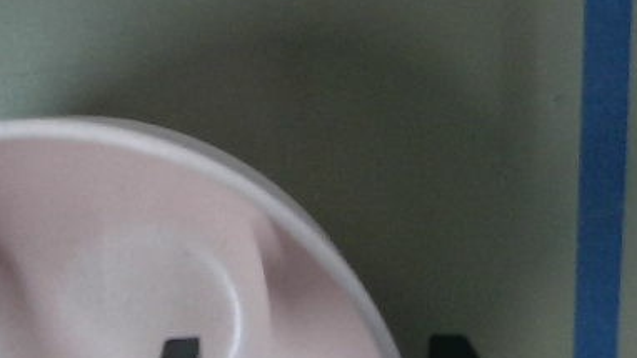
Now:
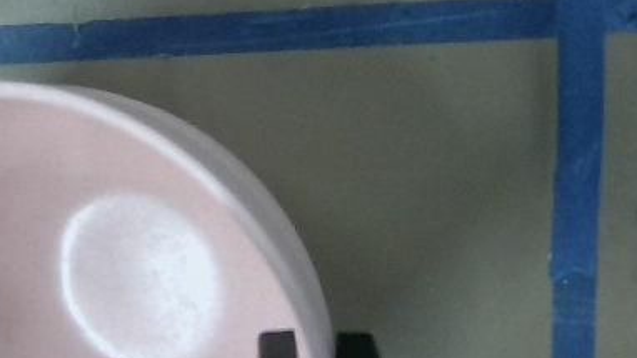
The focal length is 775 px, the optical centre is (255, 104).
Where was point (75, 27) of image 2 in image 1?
out of view
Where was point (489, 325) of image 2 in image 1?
out of view
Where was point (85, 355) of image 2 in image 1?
out of view
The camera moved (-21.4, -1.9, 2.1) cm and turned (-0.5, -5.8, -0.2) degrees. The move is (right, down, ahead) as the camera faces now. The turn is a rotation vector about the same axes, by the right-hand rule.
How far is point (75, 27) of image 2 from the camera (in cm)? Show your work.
Same point in image 1: out of view, so can't triangulate
Depth ≈ 19.4 cm
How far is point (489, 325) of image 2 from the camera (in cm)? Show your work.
Same point in image 1: out of view, so can't triangulate
Depth ≈ 19.0 cm
